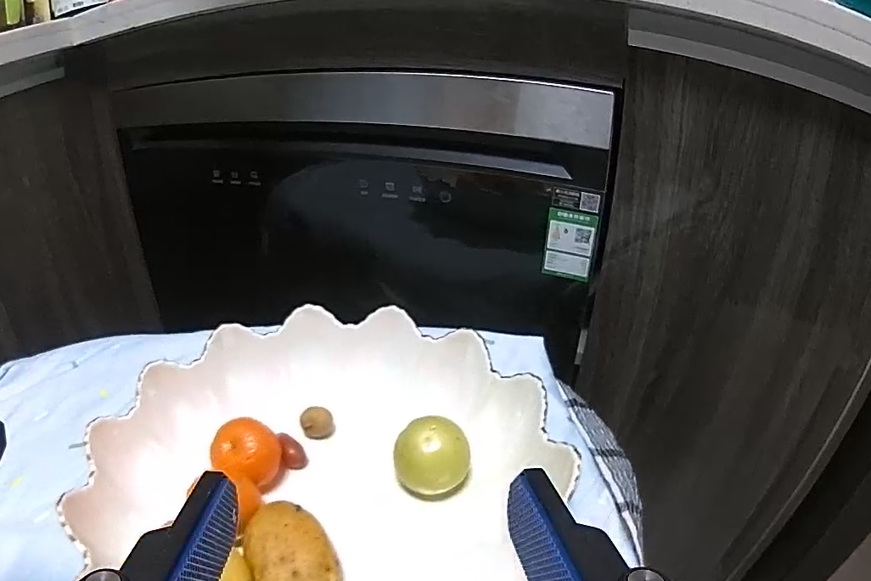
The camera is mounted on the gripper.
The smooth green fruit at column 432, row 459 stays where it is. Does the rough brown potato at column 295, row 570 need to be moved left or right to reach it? right
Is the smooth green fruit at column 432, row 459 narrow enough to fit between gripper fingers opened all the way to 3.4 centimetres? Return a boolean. false
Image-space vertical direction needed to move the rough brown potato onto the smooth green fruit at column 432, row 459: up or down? up
